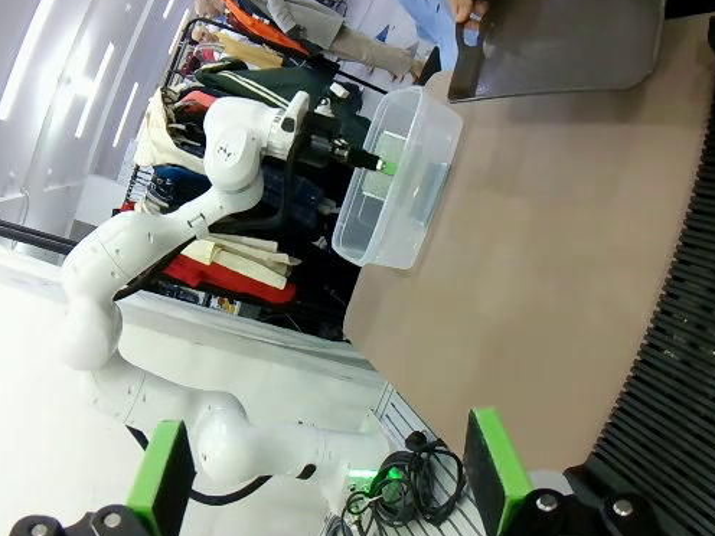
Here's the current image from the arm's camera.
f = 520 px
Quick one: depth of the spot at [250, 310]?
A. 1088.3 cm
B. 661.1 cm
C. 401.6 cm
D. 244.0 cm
D.
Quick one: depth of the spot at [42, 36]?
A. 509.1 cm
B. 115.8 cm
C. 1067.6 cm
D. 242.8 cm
D.
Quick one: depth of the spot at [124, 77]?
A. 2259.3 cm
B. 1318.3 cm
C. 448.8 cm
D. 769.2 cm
C.
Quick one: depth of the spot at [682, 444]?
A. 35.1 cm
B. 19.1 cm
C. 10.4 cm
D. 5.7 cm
A.
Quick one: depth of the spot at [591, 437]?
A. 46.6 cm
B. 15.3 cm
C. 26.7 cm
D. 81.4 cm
A.
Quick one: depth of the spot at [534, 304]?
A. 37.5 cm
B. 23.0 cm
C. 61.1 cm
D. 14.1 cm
C.
